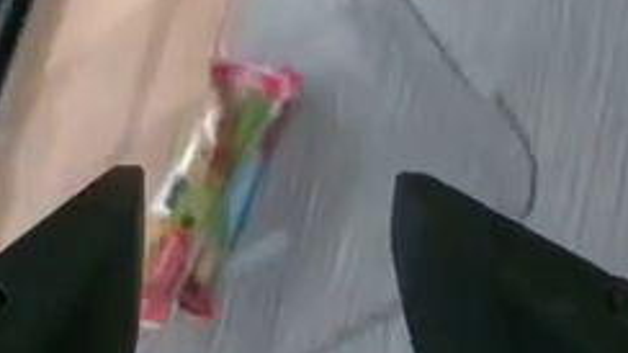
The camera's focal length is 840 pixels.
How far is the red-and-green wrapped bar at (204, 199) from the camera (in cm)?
39.9
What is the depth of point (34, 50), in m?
0.503
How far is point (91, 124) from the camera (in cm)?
47.4
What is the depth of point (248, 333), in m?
0.406
